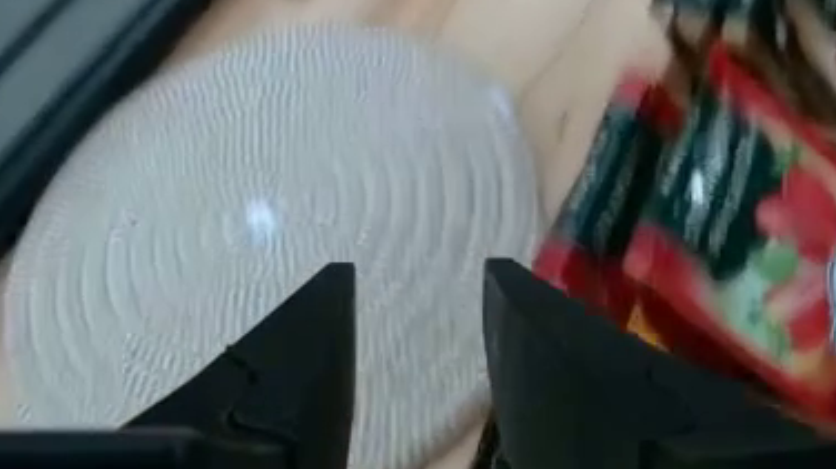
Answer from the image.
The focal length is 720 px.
* **the woven white disc at (321, 150) left-right relation to gripper:** Left.
